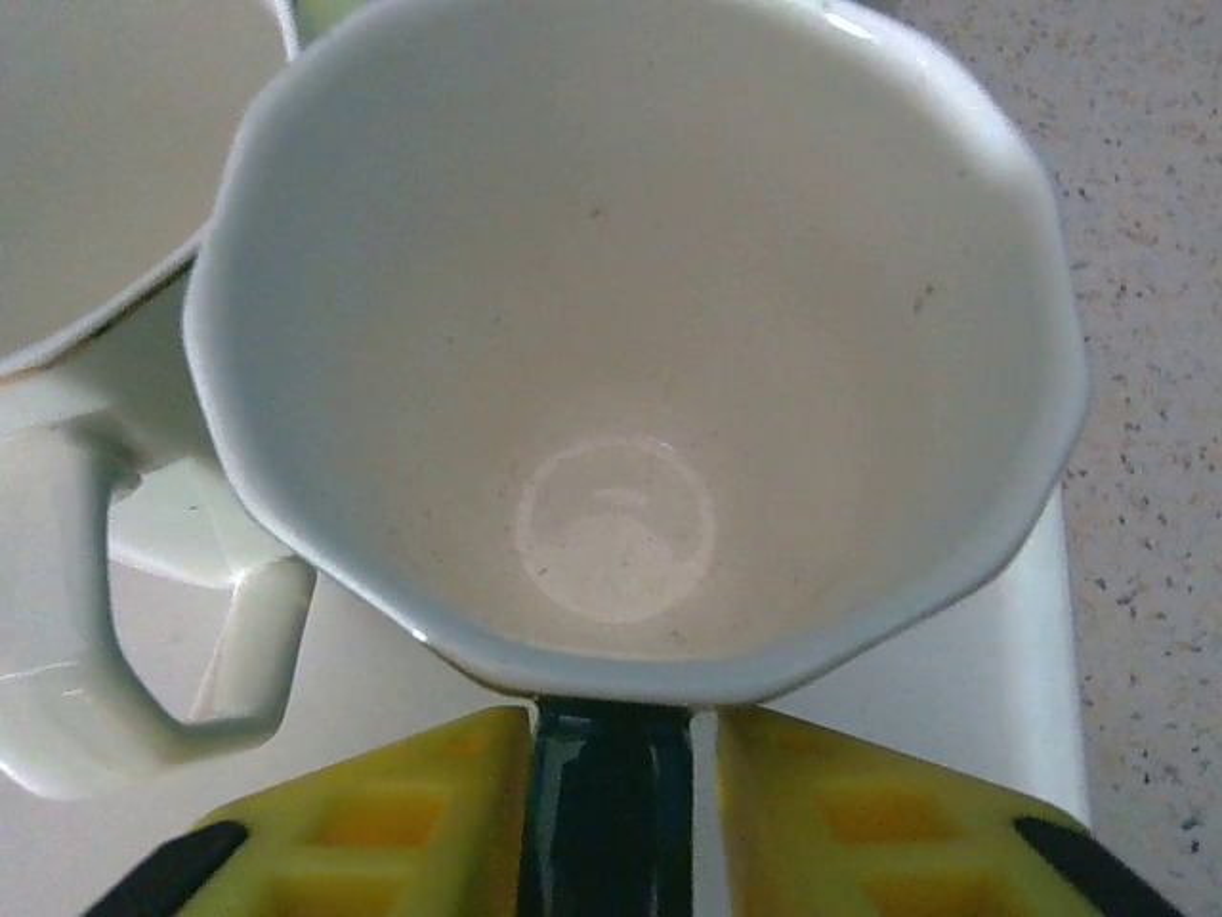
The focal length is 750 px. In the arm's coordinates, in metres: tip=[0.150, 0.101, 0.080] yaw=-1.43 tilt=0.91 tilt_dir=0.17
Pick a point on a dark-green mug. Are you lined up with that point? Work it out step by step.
Dark-green mug: pixel (632, 344)
Spot straight below the gripper: (625, 743)
Error right in the image: about 0.003 m
Error up in the image: about 0.061 m
Image right, in the arm's axes = (cos(yaw), sin(yaw)) = (cos(-1.43), sin(-1.43)) = (0.140, -0.990)
Image up, in the arm's axes = (-sin(yaw), cos(yaw)) = (0.990, 0.140)
Move = error right * image right + error up * image up = 0.003 * (0.140, -0.990) + 0.061 * (0.990, 0.140) = (0.061, 0.006) m
Target = tip + move = (0.150, 0.101) + (0.061, 0.006) = (0.211, 0.107) m
Length of the move = sqrt(0.061^2 + 0.006^2) = 0.061 m
Lined up (within 0.02 m)? 0.061 >= 0.02, so no
